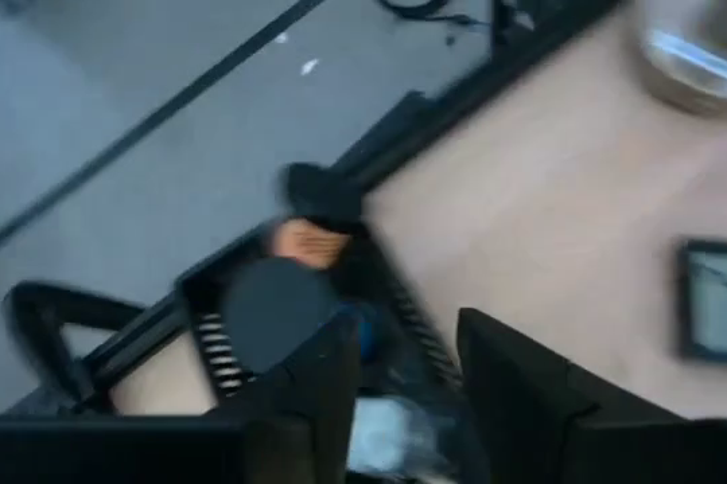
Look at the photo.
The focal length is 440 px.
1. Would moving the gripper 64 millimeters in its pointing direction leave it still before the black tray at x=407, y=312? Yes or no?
Yes
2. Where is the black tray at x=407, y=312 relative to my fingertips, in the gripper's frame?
Right: 10 millimeters, down: 45 millimeters and forward: 88 millimeters
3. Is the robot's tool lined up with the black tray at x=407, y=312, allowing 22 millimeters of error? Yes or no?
No
